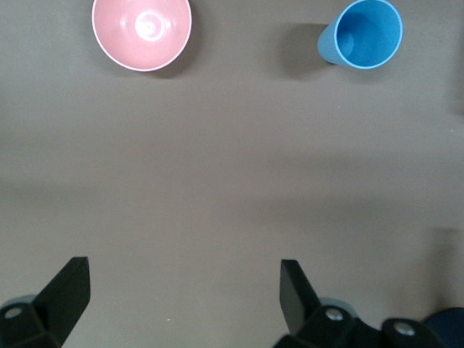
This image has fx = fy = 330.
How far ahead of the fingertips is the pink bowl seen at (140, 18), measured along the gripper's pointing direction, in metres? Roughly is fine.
0.34 m

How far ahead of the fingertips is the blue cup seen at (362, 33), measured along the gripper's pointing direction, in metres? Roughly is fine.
0.32 m

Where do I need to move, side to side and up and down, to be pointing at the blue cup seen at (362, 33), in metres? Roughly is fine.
Right by 0.23 m / up by 0.19 m

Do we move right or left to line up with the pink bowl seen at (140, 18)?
Left

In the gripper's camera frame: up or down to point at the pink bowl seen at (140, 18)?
Up

